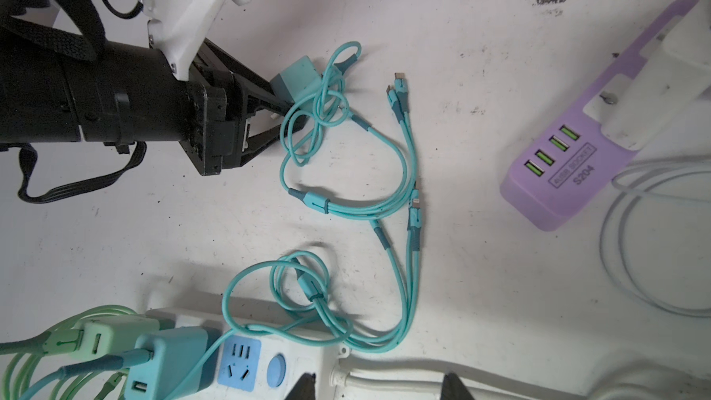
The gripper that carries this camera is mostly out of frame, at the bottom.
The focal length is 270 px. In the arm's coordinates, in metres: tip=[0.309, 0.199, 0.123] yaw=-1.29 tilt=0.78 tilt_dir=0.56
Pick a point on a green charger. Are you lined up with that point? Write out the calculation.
Green charger: pixel (111, 334)
Going straight down, the gripper lands at: (416, 347)
Error right in the picture ≈ -0.201 m
Error up in the picture ≈ 0.011 m
Picture right, in the arm's axes = (cos(yaw), sin(yaw)) = (cos(-1.29), sin(-1.29)) = (0.277, -0.961)
Picture up, in the arm's axes = (-sin(yaw), cos(yaw)) = (0.961, 0.277)
Move = error right × picture right + error up × picture up = -0.201 × (0.277, -0.961) + 0.011 × (0.961, 0.277) = (-0.045, 0.196) m
Target = tip + move = (0.309, 0.199) + (-0.045, 0.196) = (0.264, 0.395) m
Length of the move = √((-0.045)² + 0.196²) = 0.201 m
Lined up (within 0.02 m)? 0.201 ≥ 0.02, so no
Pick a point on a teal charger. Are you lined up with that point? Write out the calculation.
Teal charger: pixel (173, 362)
Going straight down, the gripper lands at: (416, 347)
Error right in the picture ≈ -0.150 m
Error up in the picture ≈ -0.006 m
Picture right, in the arm's axes = (cos(yaw), sin(yaw)) = (cos(-1.29), sin(-1.29)) = (0.277, -0.961)
Picture up, in the arm's axes = (-sin(yaw), cos(yaw)) = (0.961, 0.277)
Move = error right × picture right + error up × picture up = -0.150 × (0.277, -0.961) + (-0.006) × (0.961, 0.277) = (-0.047, 0.142) m
Target = tip + move = (0.309, 0.199) + (-0.047, 0.142) = (0.262, 0.341) m
Length of the move = √((-0.047)² + 0.142²) = 0.150 m
Lined up (within 0.02 m)? 0.150 ≥ 0.02, so no
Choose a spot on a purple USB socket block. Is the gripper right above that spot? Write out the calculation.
Purple USB socket block: pixel (576, 165)
Going straight down, the gripper lands at: (416, 347)
Error right in the picture ≈ 0.110 m
Error up in the picture ≈ 0.107 m
Picture right, in the arm's axes = (cos(yaw), sin(yaw)) = (cos(-1.29), sin(-1.29)) = (0.277, -0.961)
Picture up, in the arm's axes = (-sin(yaw), cos(yaw)) = (0.961, 0.277)
Move = error right × picture right + error up × picture up = 0.110 × (0.277, -0.961) + 0.107 × (0.961, 0.277) = (0.133, -0.076) m
Target = tip + move = (0.309, 0.199) + (0.133, -0.076) = (0.442, 0.123) m
Length of the move = √(0.133² + (-0.076)²) = 0.153 m
Lined up (within 0.02 m)? 0.153 ≥ 0.02, so no
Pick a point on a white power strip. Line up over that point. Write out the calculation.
White power strip: pixel (304, 351)
Going straight down, the gripper lands at: (416, 347)
Error right in the picture ≈ -0.075 m
Error up in the picture ≈ -0.001 m
Picture right, in the arm's axes = (cos(yaw), sin(yaw)) = (cos(-1.29), sin(-1.29)) = (0.277, -0.961)
Picture up, in the arm's axes = (-sin(yaw), cos(yaw)) = (0.961, 0.277)
Move = error right × picture right + error up × picture up = -0.075 × (0.277, -0.961) + (-0.001) × (0.961, 0.277) = (-0.022, 0.072) m
Target = tip + move = (0.309, 0.199) + (-0.022, 0.072) = (0.287, 0.271) m
Length of the move = √((-0.022)² + 0.072²) = 0.075 m
Lined up already (within 0.02 m)? 0.075 ≥ 0.02, so no
